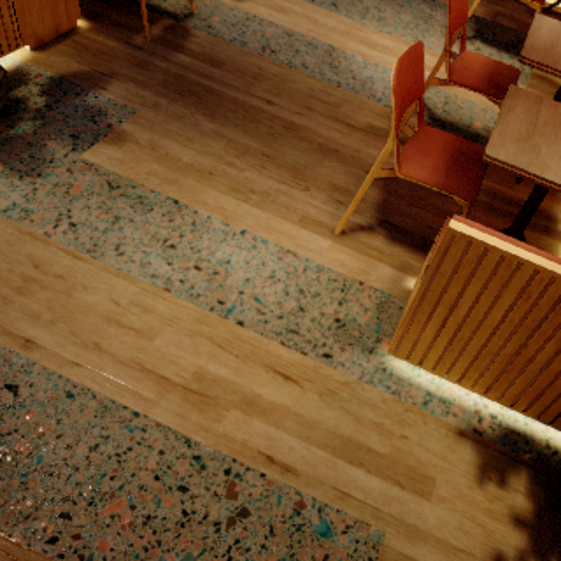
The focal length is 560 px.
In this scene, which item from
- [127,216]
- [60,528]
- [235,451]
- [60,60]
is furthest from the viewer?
[60,60]

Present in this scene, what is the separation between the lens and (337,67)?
3.83 meters

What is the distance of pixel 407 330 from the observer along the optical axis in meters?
2.18

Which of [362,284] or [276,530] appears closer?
[276,530]

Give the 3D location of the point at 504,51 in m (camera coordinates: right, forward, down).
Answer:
(1.87, 4.39, -1.91)

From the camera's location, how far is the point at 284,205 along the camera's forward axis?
9.44 feet

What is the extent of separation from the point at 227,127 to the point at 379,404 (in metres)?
1.84

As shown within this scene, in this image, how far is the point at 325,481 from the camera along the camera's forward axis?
2010mm

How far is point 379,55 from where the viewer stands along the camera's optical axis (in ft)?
13.2

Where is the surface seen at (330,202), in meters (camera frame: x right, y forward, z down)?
(0.28, 2.94, -0.42)

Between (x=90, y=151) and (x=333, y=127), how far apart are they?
54.2 inches

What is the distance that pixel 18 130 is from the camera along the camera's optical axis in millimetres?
2983

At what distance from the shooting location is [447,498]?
2.01 metres

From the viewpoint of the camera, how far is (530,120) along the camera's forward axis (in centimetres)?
229

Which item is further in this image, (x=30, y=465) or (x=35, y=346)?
(x=35, y=346)

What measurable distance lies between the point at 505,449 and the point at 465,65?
221 cm

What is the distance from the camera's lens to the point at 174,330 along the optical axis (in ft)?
7.67

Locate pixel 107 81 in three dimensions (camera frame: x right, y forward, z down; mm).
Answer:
(-976, 3354, -1162)

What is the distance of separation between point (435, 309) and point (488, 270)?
30 centimetres

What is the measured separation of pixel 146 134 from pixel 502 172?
210 centimetres

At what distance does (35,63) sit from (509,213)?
2848mm

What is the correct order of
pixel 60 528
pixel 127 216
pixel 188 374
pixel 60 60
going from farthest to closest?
1. pixel 60 60
2. pixel 127 216
3. pixel 188 374
4. pixel 60 528

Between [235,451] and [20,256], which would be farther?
[20,256]
